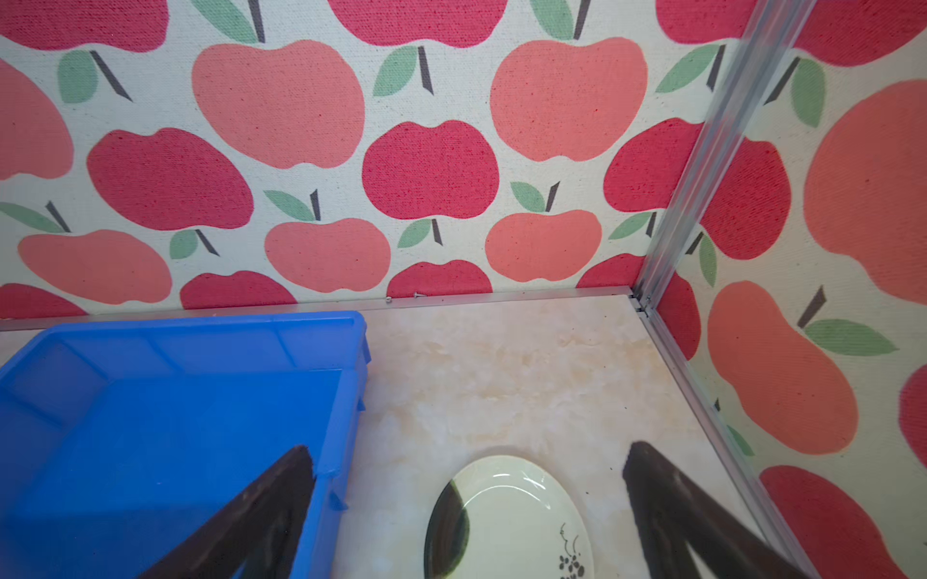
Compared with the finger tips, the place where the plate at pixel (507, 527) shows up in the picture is lower.
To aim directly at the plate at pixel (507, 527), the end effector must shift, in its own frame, down.
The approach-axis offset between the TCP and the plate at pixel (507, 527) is 0.117 meters.
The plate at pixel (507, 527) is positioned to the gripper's right.
